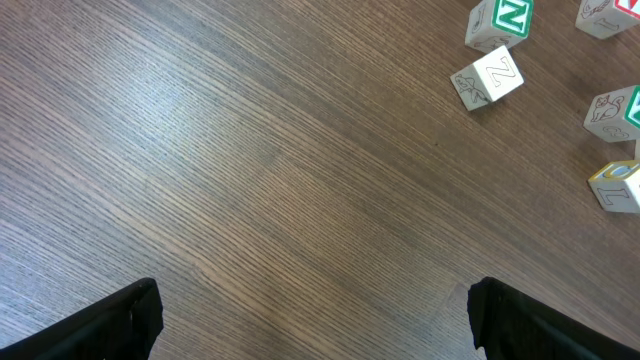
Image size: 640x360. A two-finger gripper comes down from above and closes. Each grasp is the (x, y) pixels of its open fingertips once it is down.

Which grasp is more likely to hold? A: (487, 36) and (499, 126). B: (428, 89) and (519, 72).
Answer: B

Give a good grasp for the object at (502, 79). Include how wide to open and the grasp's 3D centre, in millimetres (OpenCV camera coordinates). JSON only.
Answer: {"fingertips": [[454, 58], [485, 119]], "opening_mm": 53, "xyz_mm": [114, -70, 247]}

